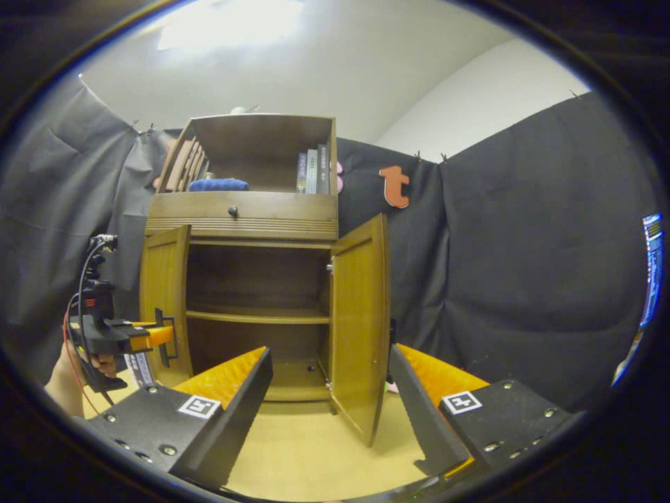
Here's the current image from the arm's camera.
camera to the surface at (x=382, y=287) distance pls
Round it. 32 cm
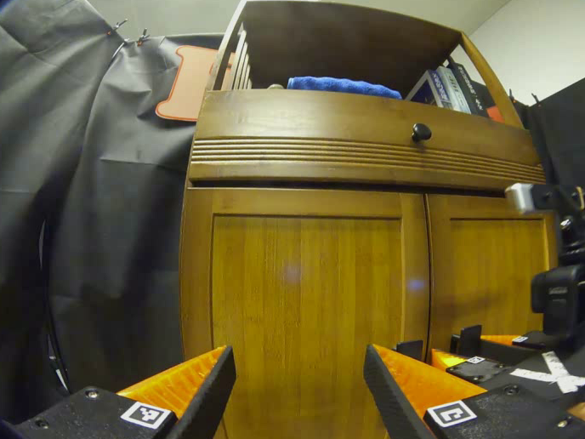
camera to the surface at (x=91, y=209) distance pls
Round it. 49 cm
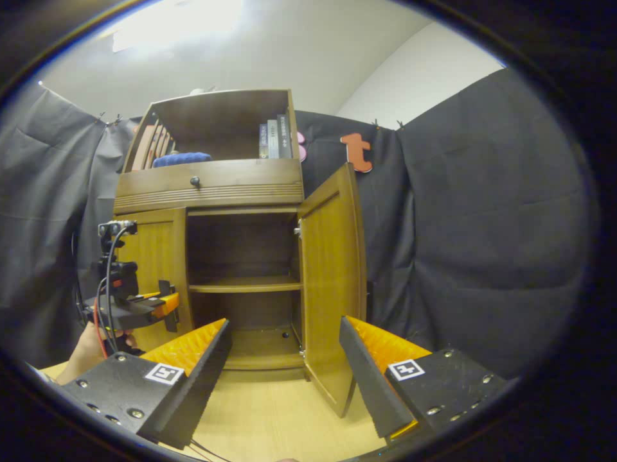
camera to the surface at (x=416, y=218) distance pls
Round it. 107 cm
